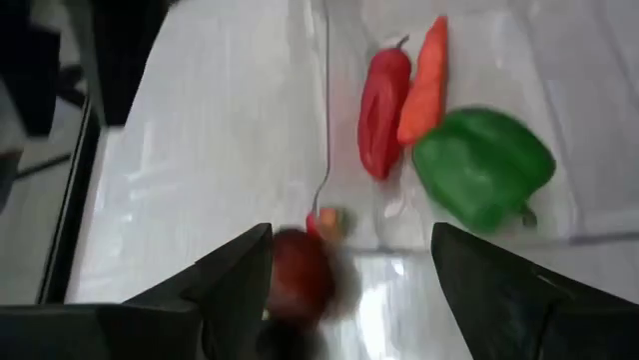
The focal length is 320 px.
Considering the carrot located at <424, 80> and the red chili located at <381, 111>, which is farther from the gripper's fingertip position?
the carrot
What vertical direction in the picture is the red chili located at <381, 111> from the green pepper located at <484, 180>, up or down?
up
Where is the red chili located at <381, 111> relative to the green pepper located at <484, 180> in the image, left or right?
left
